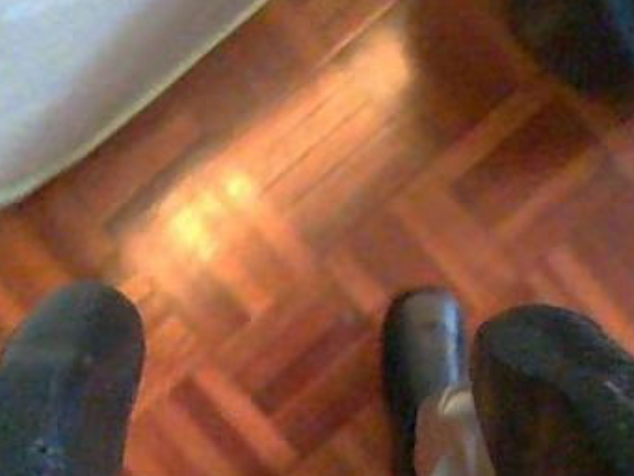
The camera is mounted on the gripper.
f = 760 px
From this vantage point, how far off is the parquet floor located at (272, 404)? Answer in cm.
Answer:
65.7
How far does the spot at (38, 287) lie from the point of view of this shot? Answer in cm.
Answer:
65.4
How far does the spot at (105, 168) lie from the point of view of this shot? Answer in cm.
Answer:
65.3
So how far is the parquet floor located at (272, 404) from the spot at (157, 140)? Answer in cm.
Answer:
25.1
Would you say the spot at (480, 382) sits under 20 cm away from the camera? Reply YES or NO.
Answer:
YES.
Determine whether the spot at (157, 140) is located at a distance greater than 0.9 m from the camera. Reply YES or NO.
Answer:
NO.
